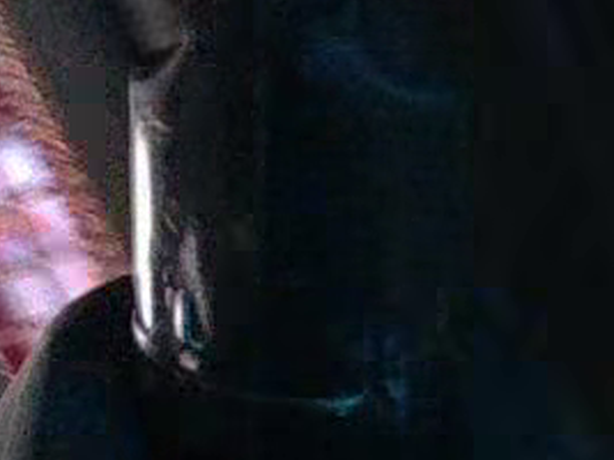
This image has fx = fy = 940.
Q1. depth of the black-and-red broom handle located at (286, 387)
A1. about 6.1cm

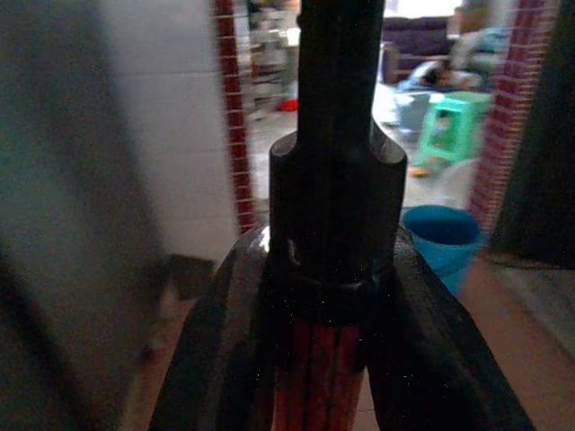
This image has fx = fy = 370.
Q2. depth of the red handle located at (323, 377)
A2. about 7.3cm

